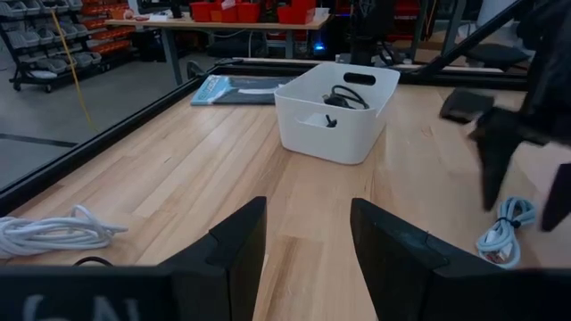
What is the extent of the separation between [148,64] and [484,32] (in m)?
4.896

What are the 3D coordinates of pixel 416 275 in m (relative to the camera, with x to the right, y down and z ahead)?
(0.029, 0.025, 0.065)

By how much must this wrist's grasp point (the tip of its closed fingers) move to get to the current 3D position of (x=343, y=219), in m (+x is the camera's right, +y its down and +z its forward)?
(0.048, 0.040, 0.191)

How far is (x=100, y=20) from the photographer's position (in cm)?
397.6

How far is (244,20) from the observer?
2.332 meters

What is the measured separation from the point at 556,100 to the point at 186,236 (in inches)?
13.92

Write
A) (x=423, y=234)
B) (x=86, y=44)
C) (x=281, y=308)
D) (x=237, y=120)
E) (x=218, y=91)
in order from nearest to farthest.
(x=423, y=234), (x=281, y=308), (x=237, y=120), (x=218, y=91), (x=86, y=44)

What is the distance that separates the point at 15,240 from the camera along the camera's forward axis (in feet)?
0.834

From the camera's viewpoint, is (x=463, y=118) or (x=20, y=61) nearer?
(x=463, y=118)

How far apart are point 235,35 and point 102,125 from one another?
5.698 feet

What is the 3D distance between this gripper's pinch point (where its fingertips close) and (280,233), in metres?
0.183

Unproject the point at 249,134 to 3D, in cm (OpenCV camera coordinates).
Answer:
(-6.2, -4.7, 46.8)

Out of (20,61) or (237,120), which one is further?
(20,61)

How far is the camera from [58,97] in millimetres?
3322

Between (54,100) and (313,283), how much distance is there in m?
4.095

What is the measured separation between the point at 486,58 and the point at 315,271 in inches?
97.35

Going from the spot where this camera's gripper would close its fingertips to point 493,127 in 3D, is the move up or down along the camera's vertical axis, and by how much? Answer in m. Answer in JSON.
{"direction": "up", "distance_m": 0.052}

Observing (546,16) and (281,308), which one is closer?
(281,308)

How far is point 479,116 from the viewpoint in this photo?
267 millimetres

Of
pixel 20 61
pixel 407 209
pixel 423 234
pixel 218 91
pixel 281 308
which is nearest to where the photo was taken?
pixel 423 234

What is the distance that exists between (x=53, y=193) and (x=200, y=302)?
0.400m

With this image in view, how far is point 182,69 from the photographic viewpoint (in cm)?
382.5

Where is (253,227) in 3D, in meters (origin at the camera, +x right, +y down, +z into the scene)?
(-0.009, 0.018, 0.079)

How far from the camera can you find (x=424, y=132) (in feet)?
1.533

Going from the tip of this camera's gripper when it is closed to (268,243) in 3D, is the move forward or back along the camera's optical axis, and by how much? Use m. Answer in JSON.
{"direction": "forward", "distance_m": 0.165}

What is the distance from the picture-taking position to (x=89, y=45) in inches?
154.20

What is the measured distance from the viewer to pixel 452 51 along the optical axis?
0.637 metres
